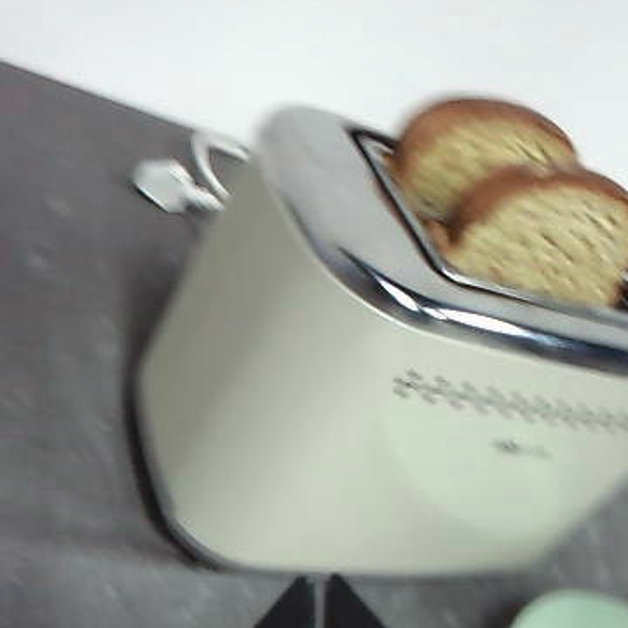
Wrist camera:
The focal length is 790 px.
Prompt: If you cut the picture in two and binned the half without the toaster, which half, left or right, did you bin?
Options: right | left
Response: left

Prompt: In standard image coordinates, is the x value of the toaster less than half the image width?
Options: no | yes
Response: no

